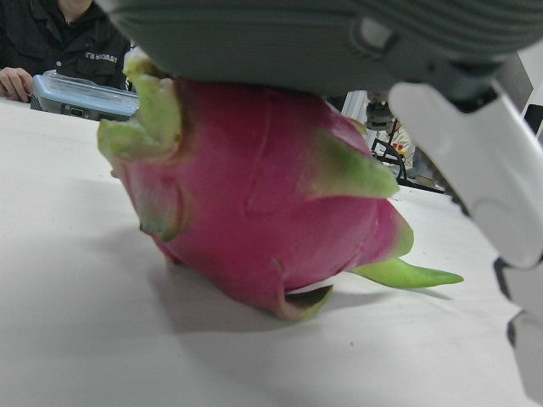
Subtracting the depth of the spot at pixel column 517, row 250 from that of the spot at pixel column 189, row 210 gives 62 mm.
The z-distance from the camera to the spot at pixel column 63, row 234 is 191 mm.
In camera coordinates, the spot at pixel column 37, row 383 has a depth of 108 mm.
Taking depth into account, the spot at pixel column 243, row 123 and the spot at pixel column 358, row 84 are 40 mm apart.
Between the spot at pixel column 457, row 186 and the spot at pixel column 243, row 123, the one more in the foreground is the spot at pixel column 457, row 186.
